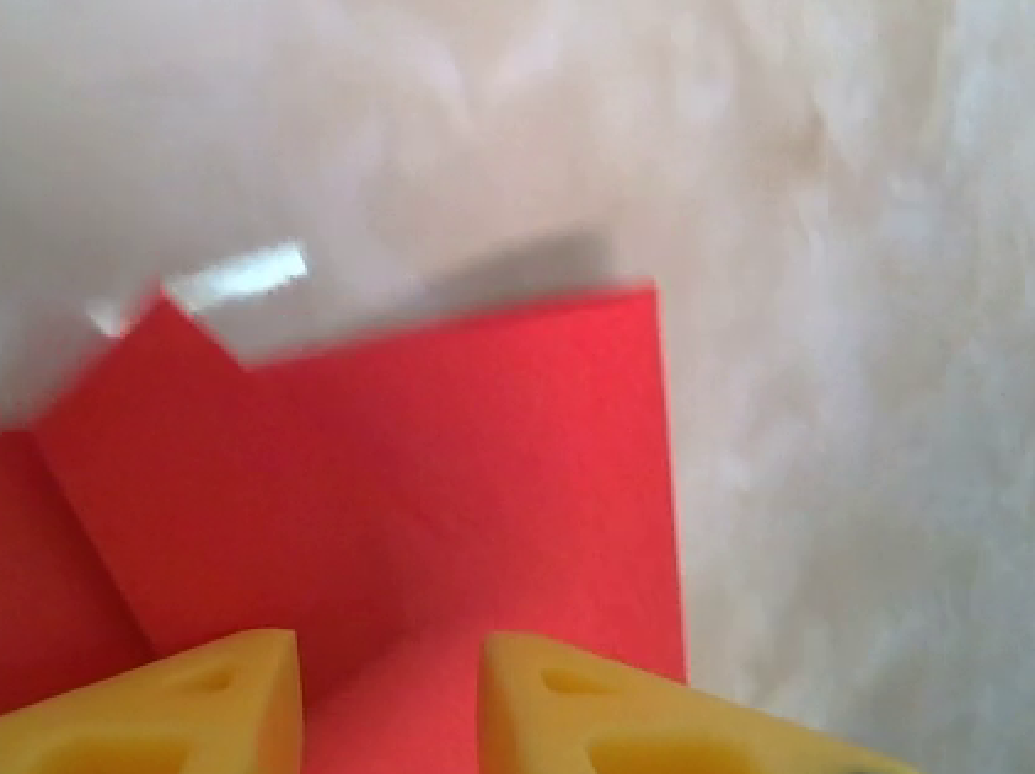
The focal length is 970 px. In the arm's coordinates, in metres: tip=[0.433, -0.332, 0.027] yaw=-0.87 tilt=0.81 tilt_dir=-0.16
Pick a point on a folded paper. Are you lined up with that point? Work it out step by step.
Folded paper: pixel (397, 460)
Where the gripper would land if lowered straight down: (342, 656)
Gap right in the image ≈ 0.006 m
Gap up in the image ≈ 0.020 m
Image right, in the arm's axes = (cos(yaw), sin(yaw)) = (cos(-0.87), sin(-0.87)) = (0.645, -0.764)
Image up, in the arm's axes = (-sin(yaw), cos(yaw)) = (0.764, 0.645)
Move = gap right × image right + gap up × image up = 0.006 × (0.645, -0.764) + 0.020 × (0.764, 0.645) = (0.019, 0.008) m
New position = tip + move = (0.433, -0.332) + (0.019, 0.008) = (0.452, -0.324) m
Distance to move = √(0.019² + 0.008²) = 0.021 m
Lined up (within 0.02 m)? 0.021 ≥ 0.02, so no
